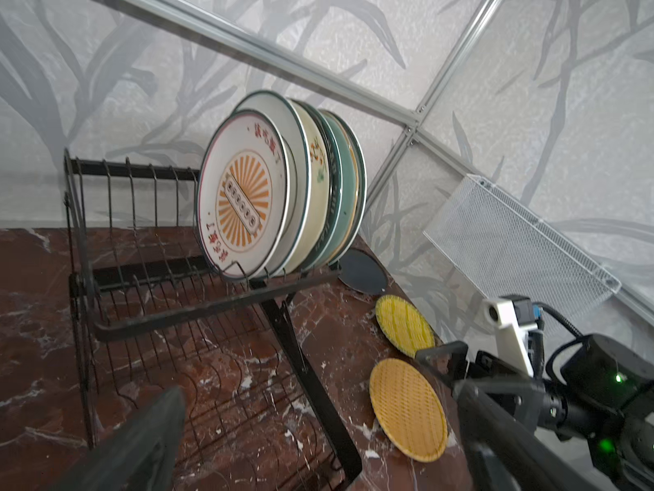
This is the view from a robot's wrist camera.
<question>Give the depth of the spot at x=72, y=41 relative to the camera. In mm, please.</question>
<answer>Roughly 378 millimetres from the viewpoint.</answer>
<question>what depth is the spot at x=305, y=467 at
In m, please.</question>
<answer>Depth: 0.415 metres.</answer>
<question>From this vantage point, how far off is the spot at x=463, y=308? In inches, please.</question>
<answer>I'd estimate 31.6 inches.</answer>
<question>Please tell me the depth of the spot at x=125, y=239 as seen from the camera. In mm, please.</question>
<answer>536 millimetres, roughly.</answer>
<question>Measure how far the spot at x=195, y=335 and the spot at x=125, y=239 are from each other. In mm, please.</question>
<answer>Around 240 millimetres.</answer>
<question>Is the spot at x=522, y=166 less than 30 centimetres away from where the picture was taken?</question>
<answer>No</answer>
